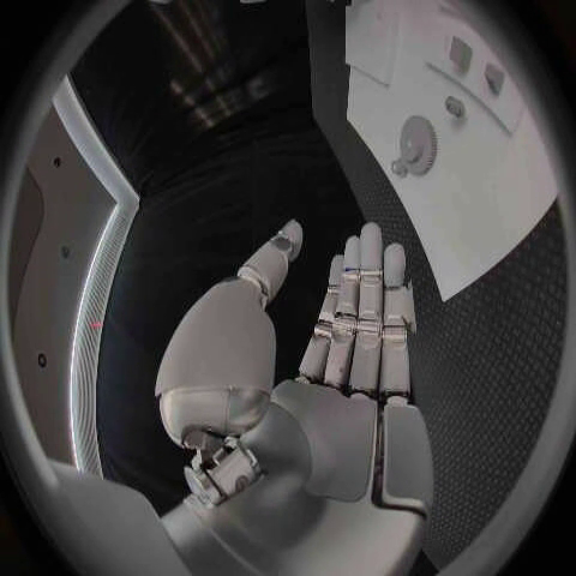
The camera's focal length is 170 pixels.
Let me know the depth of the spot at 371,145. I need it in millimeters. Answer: Somewhere near 233 mm.
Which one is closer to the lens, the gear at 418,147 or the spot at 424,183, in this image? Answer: Going with the gear at 418,147.
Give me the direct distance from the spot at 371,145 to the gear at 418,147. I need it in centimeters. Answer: roughly 13.7 cm
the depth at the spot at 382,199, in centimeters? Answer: 25.4 cm.
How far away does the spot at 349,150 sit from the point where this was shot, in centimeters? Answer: The camera is 32.4 cm from the spot at 349,150.
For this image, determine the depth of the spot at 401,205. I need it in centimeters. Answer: 20.5 cm or so.
